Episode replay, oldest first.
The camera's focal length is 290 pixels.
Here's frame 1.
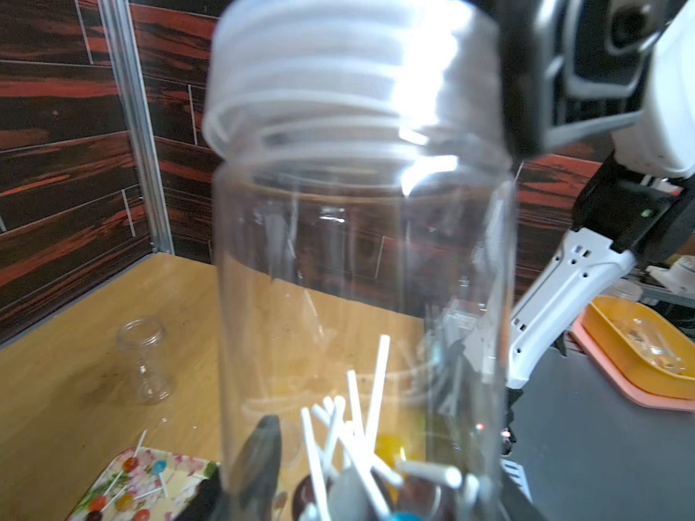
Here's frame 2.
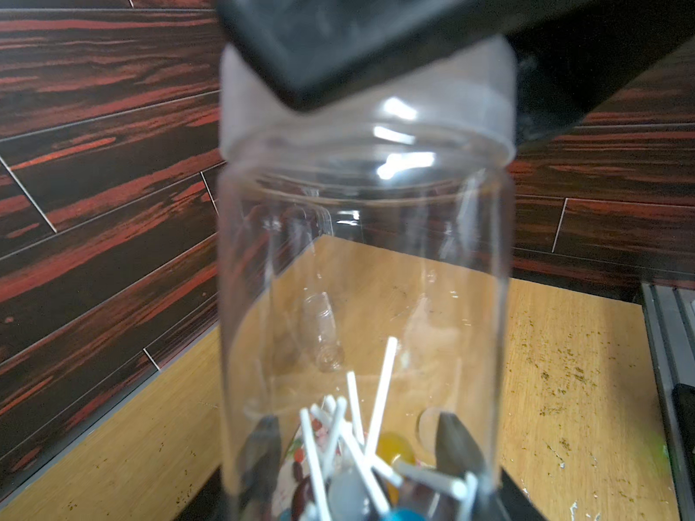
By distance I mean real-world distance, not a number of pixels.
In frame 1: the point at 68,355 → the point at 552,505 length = 75.8 centimetres
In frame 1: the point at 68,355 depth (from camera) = 48.4 centimetres
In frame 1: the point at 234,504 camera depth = 6.4 centimetres
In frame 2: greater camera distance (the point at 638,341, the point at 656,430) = The point at 638,341
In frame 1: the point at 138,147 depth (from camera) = 68.0 centimetres
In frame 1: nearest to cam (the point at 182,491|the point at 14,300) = The point at 182,491
